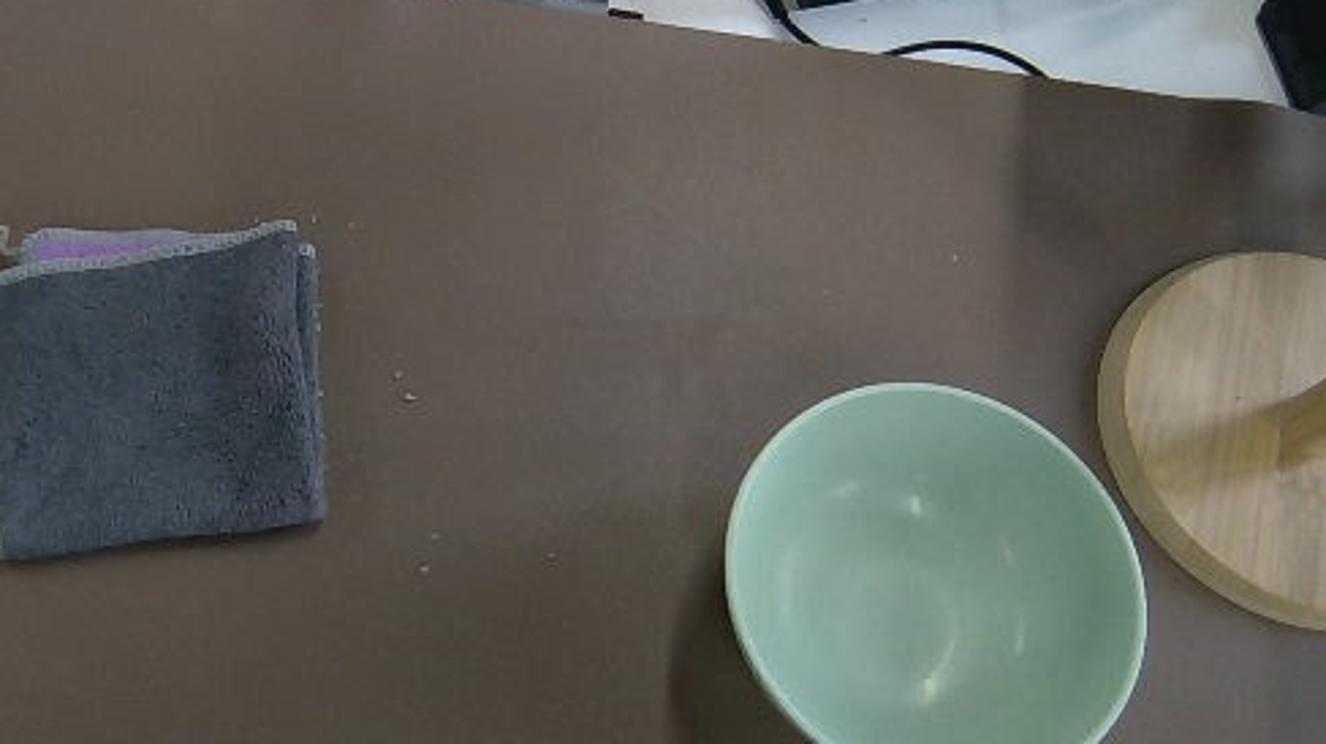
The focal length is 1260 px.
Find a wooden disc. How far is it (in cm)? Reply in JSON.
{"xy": [1232, 335], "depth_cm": 48.6}
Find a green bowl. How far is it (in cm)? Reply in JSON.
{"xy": [938, 593], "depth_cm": 44.6}
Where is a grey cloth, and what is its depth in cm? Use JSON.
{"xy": [145, 354], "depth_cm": 48.0}
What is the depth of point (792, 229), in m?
0.51
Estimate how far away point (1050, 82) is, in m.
0.54
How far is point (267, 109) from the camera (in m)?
0.53
